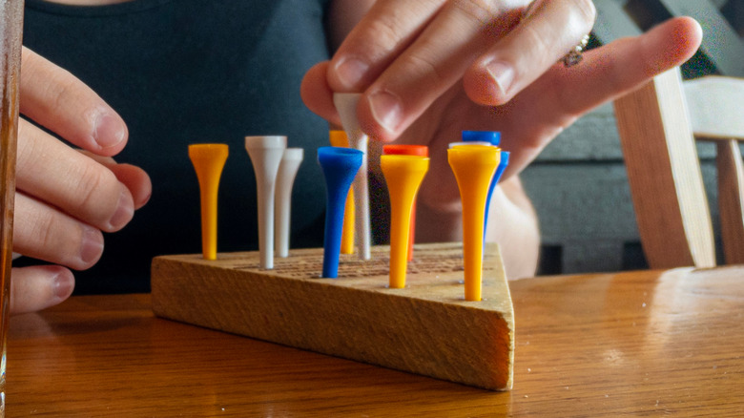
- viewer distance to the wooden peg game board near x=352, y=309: 0.254 m
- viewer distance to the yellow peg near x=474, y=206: 0.244 m
